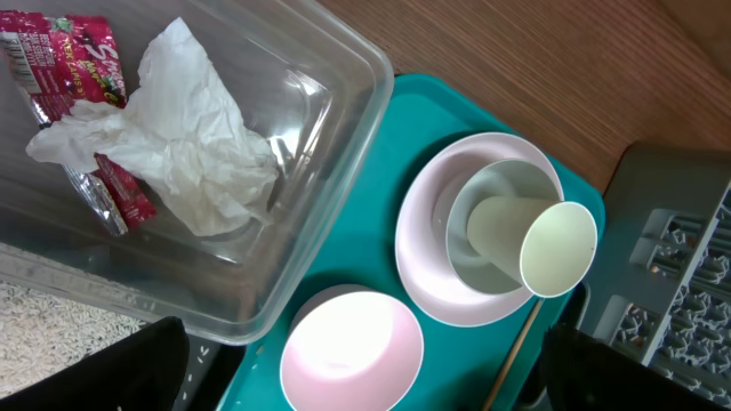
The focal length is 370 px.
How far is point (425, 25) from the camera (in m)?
0.318
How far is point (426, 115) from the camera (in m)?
0.331
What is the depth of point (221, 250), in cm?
29.3
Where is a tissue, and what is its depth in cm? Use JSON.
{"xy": [178, 138], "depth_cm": 24.0}
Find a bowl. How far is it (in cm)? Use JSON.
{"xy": [354, 347], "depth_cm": 33.7}
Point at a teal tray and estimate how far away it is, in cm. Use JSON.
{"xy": [432, 115], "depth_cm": 33.3}
